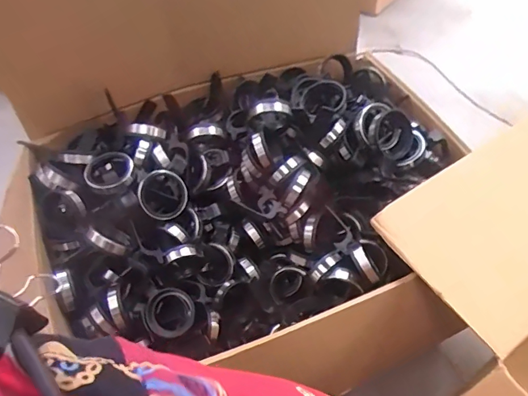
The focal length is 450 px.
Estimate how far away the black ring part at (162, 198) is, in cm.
65.8
